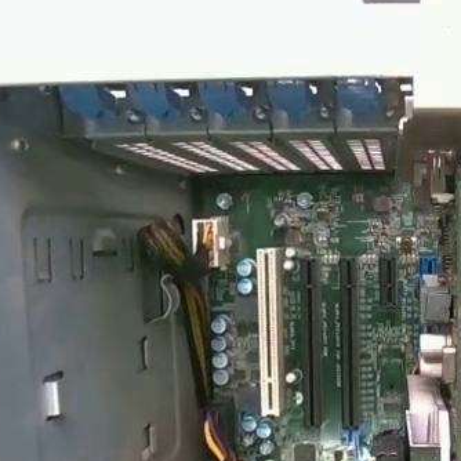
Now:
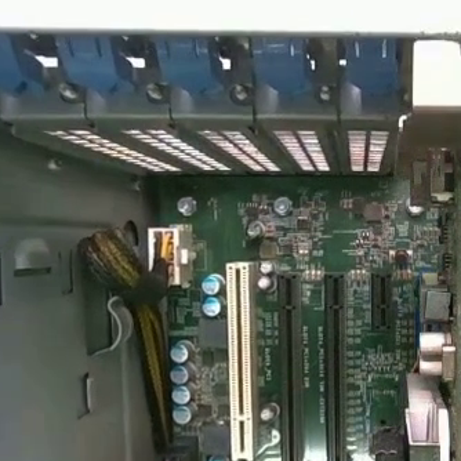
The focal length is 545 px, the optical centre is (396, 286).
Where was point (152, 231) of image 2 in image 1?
[195, 222]
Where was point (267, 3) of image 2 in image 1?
[271, 57]
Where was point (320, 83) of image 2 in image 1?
[320, 104]
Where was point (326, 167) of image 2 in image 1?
[339, 167]
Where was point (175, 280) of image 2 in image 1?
[215, 263]
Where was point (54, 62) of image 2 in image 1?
[123, 94]
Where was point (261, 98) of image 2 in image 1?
[275, 117]
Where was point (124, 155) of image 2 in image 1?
[173, 160]
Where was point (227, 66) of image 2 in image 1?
[249, 94]
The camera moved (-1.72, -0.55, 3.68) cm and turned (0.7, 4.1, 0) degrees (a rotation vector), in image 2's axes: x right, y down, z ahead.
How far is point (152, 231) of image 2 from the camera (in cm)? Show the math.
Same point in image 1: (195, 222)
Lens distortion: small
Without the rotation = (195, 222) rotated by (-0.7, -4.1, 0) degrees = (150, 227)
Disparity in y = 227 - 231 = -4 px, too small to triangulate
Depth ≈ 21.5 cm
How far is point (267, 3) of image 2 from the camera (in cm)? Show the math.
Same point in image 1: (271, 57)
Lens distortion: small
Without the rotation = (271, 57) rotated by (-0.7, -4.1, 0) degrees = (230, 60)
Disparity in y = 60 - 3 = 57 px
Pixels from centre = 60 - 286 = -226 px
Depth = (focal length × move down - pixels from centre × move ahead) / disparity = (545 × (-0.55) - (-226) × 3.68) / 57 = (-299.75 - (-831.68)) / 57 = 531.93 / 57 = 9.3 cm
